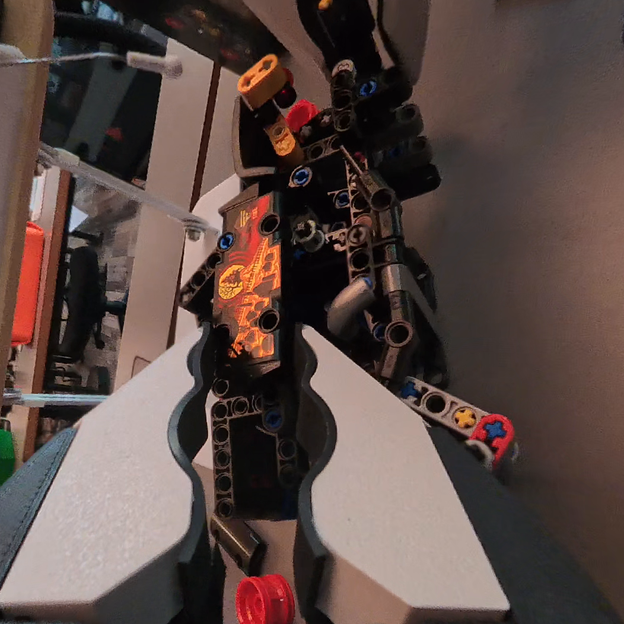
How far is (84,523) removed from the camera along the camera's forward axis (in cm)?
6.6

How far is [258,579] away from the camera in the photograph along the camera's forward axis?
243 mm

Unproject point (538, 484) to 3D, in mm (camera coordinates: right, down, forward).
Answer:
(75, 61, 165)

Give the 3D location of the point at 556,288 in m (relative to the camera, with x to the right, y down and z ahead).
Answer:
(0.081, -0.004, 0.178)

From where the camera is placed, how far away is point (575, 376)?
166 mm

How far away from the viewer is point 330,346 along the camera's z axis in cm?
12.1

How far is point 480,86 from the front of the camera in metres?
0.22

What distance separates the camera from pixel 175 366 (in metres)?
0.11

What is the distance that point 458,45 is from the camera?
0.24 meters

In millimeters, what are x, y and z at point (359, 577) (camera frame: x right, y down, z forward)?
(6, 38, 63)

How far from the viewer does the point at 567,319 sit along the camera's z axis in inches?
6.79

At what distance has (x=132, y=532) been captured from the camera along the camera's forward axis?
0.215 feet
